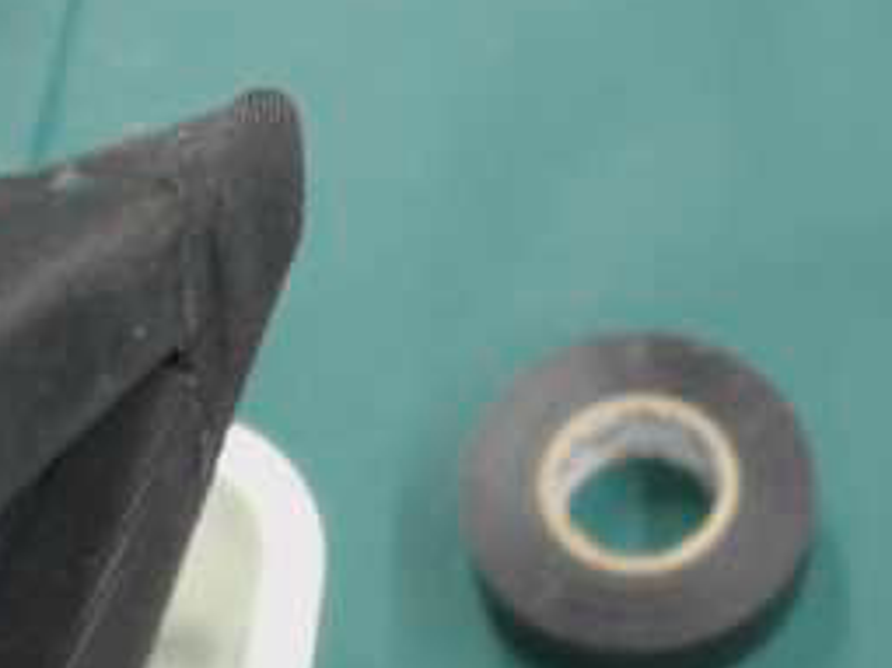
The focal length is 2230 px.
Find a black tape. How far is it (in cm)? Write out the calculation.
Position in the image: (592, 610)
Endpoints: (466, 510), (813, 510)
Apparent size = 813 - 466 = 347 px
Actual size ~ 6.5 cm
Distance = focal length * actual size / apparent size = 2230 * 6.5 / 347 = 41.8 cm
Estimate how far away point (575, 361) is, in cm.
43.7
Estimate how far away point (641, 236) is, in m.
0.477
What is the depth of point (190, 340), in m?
0.142
